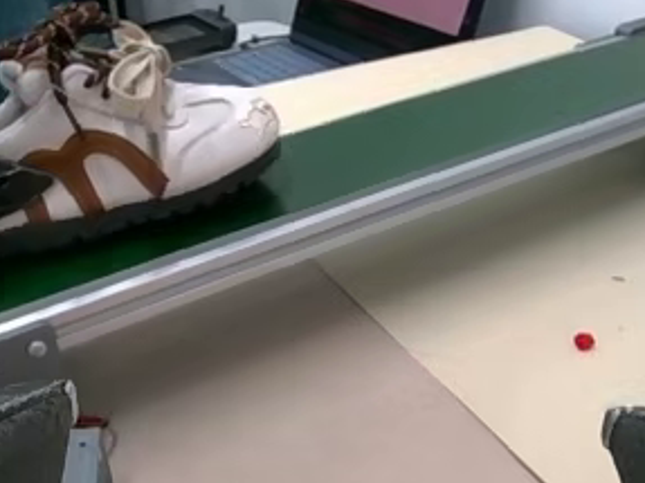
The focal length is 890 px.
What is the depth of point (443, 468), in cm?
37.9
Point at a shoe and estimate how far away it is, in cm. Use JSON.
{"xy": [135, 144], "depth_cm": 39.3}
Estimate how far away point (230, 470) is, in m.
0.38
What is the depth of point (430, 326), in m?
0.46
